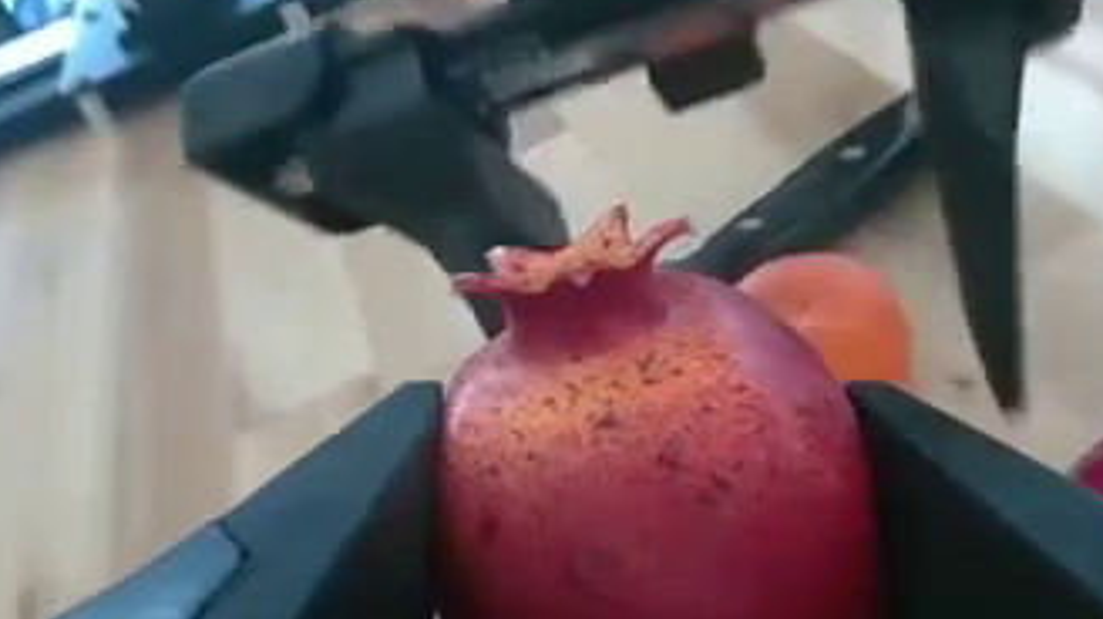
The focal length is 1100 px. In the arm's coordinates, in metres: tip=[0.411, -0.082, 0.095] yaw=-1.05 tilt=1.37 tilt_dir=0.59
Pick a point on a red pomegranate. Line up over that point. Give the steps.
Red pomegranate: at (654, 519)
Spot straight below the gripper: (662, 434)
Offset right in the image ≈ 0.001 m
Offset up in the image ≈ -0.022 m
Image right, in the arm's axes = (cos(yaw), sin(yaw)) = (cos(-1.05), sin(-1.05)) = (0.498, -0.867)
Image up, in the arm's axes = (-sin(yaw), cos(yaw)) = (0.867, 0.498)
Move = offset right × image right + offset up × image up = 0.001 × (0.498, -0.867) + (-0.022) × (0.867, 0.498) = (-0.019, -0.012) m
Goal = tip + move = (0.411, -0.082) + (-0.019, -0.012) = (0.392, -0.094) m
Length of the move = √((-0.019)² + (-0.012)²) = 0.022 m
Already lined up (within 0.02 m)? 0.022 ≥ 0.02, so no
